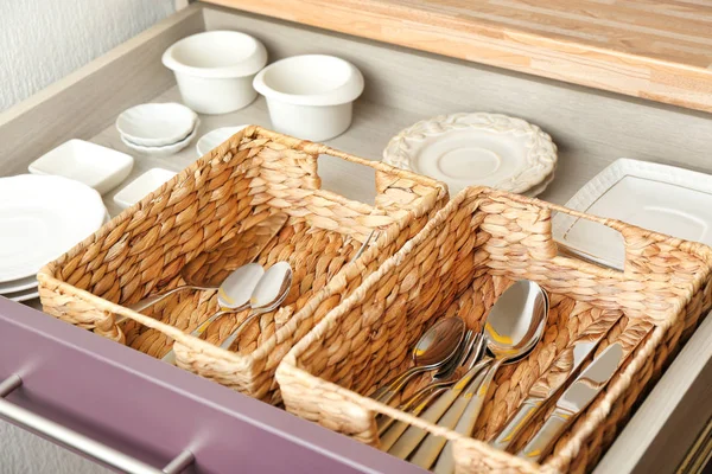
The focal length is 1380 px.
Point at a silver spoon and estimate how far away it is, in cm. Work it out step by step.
Location: (464, 382)
Opposite edges: (405, 458), (521, 284)
Span in the image = √((521 - 405)² + (458 - 284)²) = 209 px
Real span ≈ 14.7 cm
Depth = focal length × real span / span in the image = 1380 × 14.7 / 209 = 97.1 cm
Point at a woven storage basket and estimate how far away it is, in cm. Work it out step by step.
Location: (216, 219)
Opposite edges: (49, 312), (440, 184)
Span in the image = √((440 - 49)² + (312 - 184)²) = 411 px
Real span ≈ 33.0 cm
Depth = focal length × real span / span in the image = 1380 × 33.0 / 411 = 110.8 cm
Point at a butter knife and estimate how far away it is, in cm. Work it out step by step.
Location: (554, 378)
Opposite edges: (495, 447), (616, 312)
Span in the image = √((616 - 495)² + (447 - 312)²) = 181 px
Real span ≈ 13.3 cm
Depth = focal length × real span / span in the image = 1380 × 13.3 / 181 = 101.4 cm
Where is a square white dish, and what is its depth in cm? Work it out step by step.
Location: (86, 164)
Opposite edges: (32, 161), (131, 168)
Span in the image = √((131 - 32)² + (168 - 161)²) = 99 px
Real span ≈ 9.2 cm
Depth = focal length × real span / span in the image = 1380 × 9.2 / 99 = 128.2 cm
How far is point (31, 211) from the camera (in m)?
1.195
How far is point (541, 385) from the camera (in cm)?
101.0
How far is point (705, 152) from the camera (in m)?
1.211
